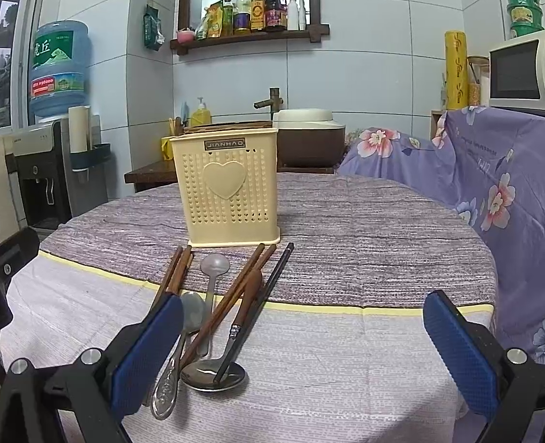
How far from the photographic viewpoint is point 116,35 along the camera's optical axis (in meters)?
0.92

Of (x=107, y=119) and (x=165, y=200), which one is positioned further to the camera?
(x=107, y=119)

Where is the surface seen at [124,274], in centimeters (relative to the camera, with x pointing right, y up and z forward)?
(-19.3, -6.9, 34.9)

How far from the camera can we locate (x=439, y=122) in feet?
3.33

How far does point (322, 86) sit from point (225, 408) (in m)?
1.34

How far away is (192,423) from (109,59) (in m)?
1.29

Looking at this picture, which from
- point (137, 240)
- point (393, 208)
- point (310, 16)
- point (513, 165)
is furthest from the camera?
point (310, 16)

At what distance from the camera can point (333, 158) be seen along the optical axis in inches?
36.42

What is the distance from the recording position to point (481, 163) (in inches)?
29.77

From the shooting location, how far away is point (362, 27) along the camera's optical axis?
111.5 centimetres

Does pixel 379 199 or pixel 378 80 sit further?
pixel 378 80

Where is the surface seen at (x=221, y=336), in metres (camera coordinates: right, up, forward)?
(-0.046, -0.100, 0.244)

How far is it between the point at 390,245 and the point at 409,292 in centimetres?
11.1

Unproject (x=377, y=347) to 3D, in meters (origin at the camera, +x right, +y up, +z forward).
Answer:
(0.082, -0.103, 0.213)

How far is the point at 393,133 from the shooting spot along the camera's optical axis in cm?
85.7

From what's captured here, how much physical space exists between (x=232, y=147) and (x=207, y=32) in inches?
45.04

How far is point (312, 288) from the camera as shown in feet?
1.00

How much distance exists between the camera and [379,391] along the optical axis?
0.17m

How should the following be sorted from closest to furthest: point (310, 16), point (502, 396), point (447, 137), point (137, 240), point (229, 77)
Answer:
point (502, 396) → point (137, 240) → point (447, 137) → point (310, 16) → point (229, 77)

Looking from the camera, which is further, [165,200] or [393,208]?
[165,200]

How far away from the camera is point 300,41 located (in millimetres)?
1191

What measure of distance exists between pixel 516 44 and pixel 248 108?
116.7 cm

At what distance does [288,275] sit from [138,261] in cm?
20.9
